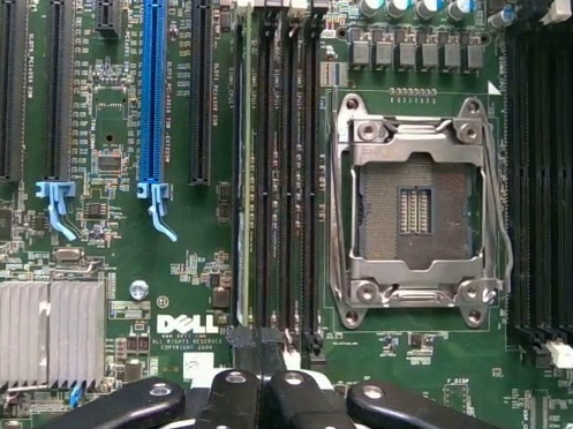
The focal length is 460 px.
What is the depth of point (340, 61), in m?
0.205
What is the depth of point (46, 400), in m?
0.193
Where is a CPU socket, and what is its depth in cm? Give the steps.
Position in the image: (416, 227)
Edges: (419, 118), (421, 307)
Apparent size = sqrt((421 - 419)**2 + (307 - 118)**2) = 189 px
Real size ~ 8.4 cm
Distance = focal length * real size / apparent size = 460 * 8.4 / 189 = 20.4 cm
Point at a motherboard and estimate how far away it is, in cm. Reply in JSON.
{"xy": [183, 118], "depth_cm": 20.1}
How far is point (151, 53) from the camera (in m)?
0.192
